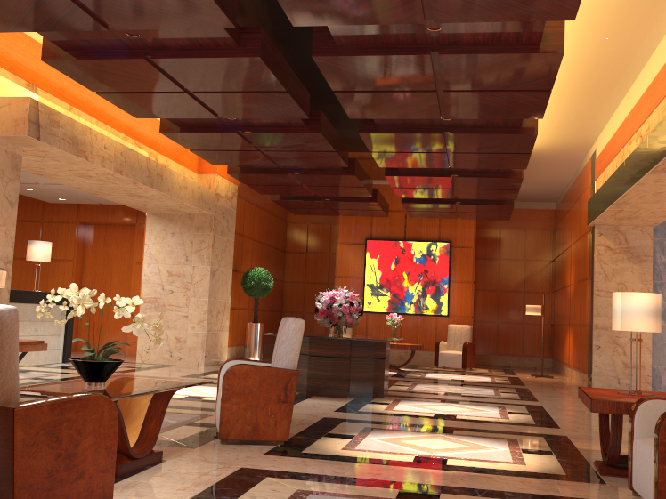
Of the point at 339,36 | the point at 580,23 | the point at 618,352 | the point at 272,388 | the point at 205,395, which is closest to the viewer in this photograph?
the point at 272,388

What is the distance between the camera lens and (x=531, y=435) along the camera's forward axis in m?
7.26

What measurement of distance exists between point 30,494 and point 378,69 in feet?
17.1

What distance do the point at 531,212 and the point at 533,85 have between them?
13.0 metres

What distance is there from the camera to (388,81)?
762 cm

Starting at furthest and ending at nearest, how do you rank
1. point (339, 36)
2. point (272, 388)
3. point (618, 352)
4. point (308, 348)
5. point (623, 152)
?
point (618, 352), point (623, 152), point (308, 348), point (339, 36), point (272, 388)

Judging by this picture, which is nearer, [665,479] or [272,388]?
[665,479]

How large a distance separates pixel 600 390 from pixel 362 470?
2.09m

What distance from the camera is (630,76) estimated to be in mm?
9896

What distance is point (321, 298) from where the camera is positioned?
405 inches

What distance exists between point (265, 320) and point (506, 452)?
1354cm

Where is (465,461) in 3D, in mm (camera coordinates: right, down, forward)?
(950, 1523, 5708)

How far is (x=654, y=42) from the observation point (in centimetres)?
870

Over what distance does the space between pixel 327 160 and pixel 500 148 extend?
264cm

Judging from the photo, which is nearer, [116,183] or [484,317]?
[116,183]

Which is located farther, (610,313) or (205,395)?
(610,313)

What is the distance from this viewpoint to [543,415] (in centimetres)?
894

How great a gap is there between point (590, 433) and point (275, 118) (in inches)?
200

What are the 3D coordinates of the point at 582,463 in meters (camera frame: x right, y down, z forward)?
(1.84, 1.58, 5.86)

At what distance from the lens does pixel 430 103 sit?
833 cm

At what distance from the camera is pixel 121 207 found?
52.8 feet

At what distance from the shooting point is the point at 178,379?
18.2ft

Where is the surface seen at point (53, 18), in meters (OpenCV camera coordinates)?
(-2.27, -1.88, 6.35)
